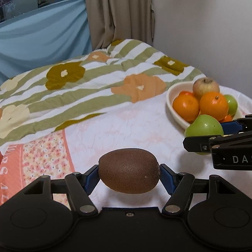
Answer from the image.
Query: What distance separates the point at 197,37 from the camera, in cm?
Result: About 85.1 cm from the camera.
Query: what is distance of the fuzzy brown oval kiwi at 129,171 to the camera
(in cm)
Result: Estimated at 12.4 cm.
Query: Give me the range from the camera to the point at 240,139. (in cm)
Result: Depth: 9.1 cm.
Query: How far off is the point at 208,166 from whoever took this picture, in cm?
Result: 22.0 cm.
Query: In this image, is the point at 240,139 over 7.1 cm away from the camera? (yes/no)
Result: Yes
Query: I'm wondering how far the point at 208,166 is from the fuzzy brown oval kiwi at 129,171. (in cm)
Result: Looks like 17.6 cm.
